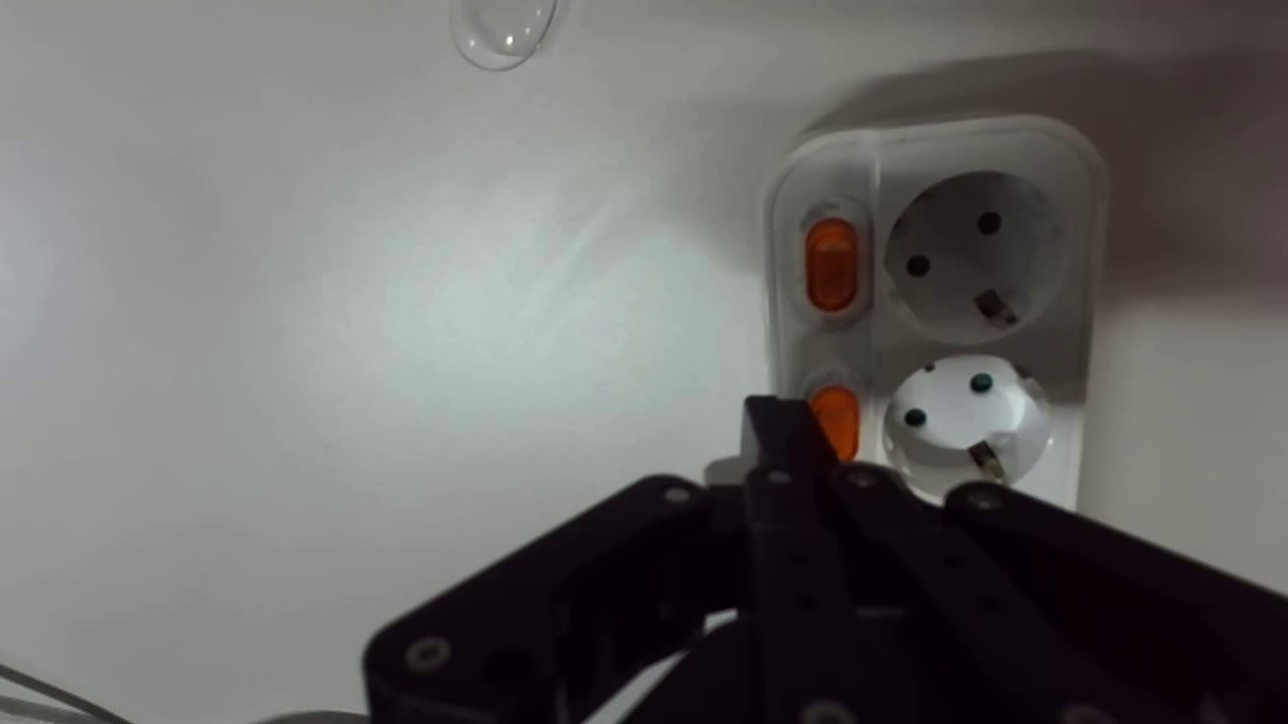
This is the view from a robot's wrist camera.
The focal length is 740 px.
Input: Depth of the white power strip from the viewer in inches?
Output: Its depth is about 7.4 in.
